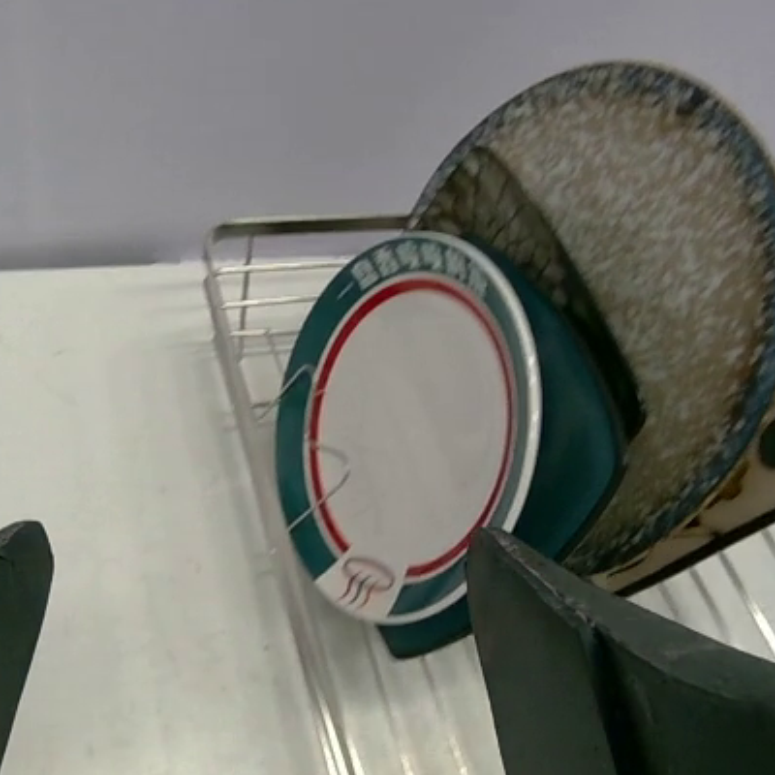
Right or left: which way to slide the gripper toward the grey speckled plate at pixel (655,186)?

Right

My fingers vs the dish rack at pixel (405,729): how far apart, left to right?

7.7cm to the right

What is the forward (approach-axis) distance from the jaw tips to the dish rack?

7.5cm

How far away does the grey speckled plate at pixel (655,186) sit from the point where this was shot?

37.2cm

